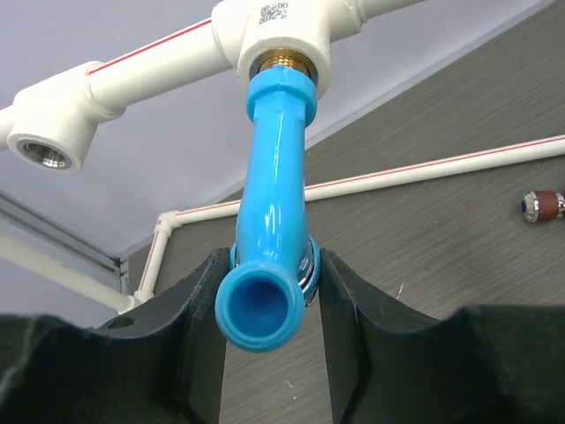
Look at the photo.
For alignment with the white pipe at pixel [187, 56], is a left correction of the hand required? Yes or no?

Yes.

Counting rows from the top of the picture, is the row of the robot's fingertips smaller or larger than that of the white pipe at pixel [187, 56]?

Larger.

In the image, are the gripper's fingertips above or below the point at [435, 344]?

Above.

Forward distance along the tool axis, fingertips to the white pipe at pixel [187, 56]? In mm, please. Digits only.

87

